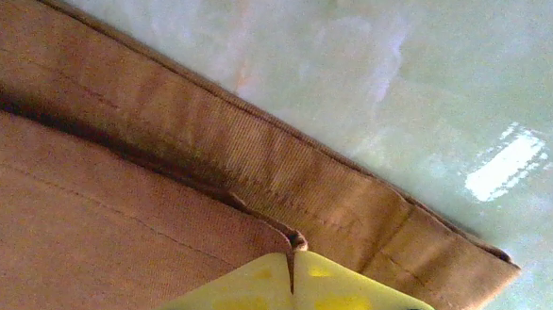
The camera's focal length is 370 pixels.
The left/right displacement of the brown cloth at (57, 67) relative to the tool tip is 7 cm to the left.
The remaining forward travel before the fingers are even with the brown cloth at (57, 67) is 4 cm.
In the wrist camera image, pointing straight at the brown cloth at (57, 67) requires the gripper to move up.
